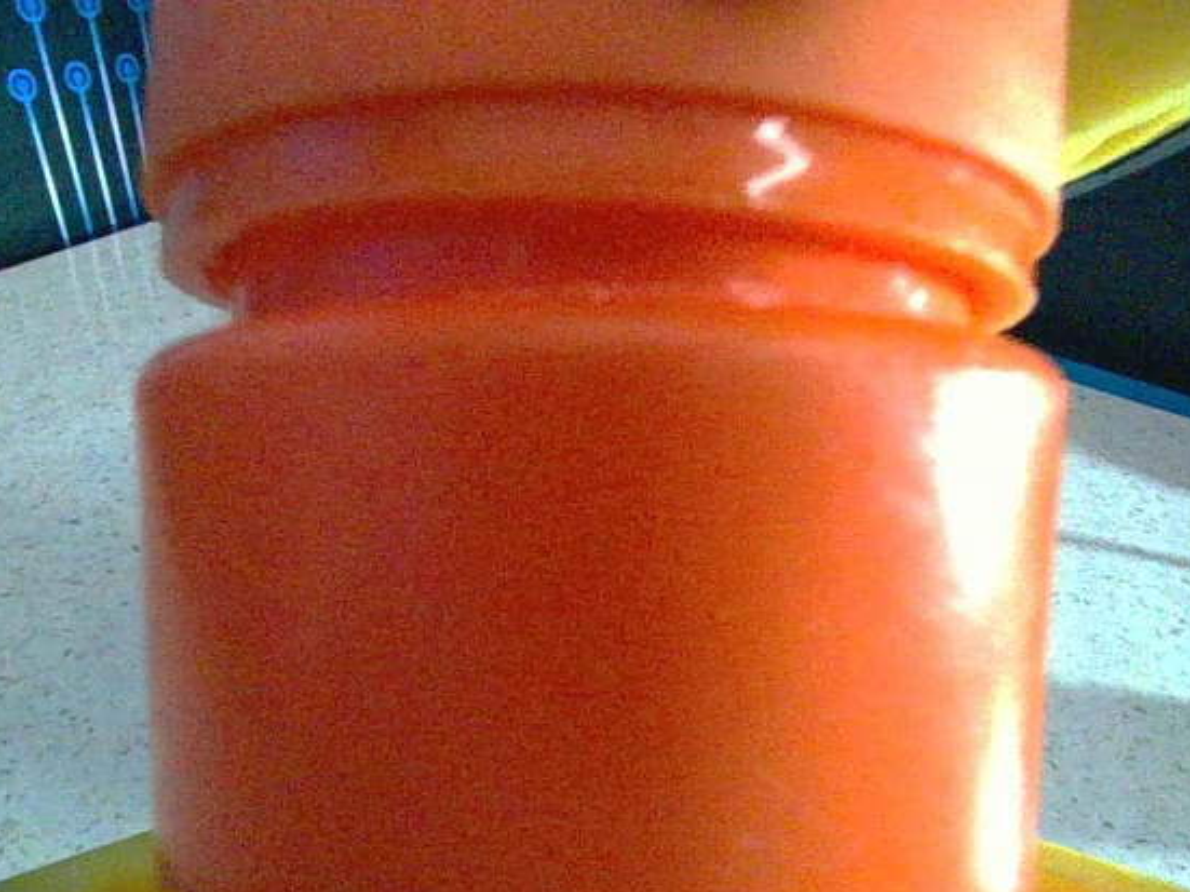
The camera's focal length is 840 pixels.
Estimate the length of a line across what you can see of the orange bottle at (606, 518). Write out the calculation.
True size ≈ 5.5 cm
Endpoints: (143, 518), (1057, 518)
Size in pixels = 1057 - 143 = 914 px
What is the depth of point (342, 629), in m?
0.043
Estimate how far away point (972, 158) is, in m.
0.047
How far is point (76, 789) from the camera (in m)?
0.245
